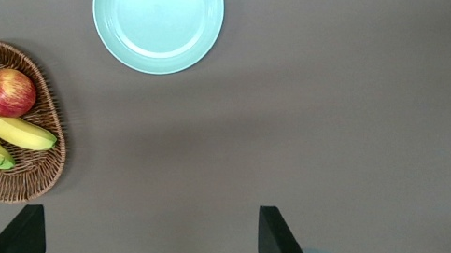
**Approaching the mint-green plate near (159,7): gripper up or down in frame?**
Up.

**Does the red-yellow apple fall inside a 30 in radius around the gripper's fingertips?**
Yes.

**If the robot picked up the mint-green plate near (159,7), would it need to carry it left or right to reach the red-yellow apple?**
Left.

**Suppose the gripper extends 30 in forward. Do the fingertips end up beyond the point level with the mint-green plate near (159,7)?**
Yes.

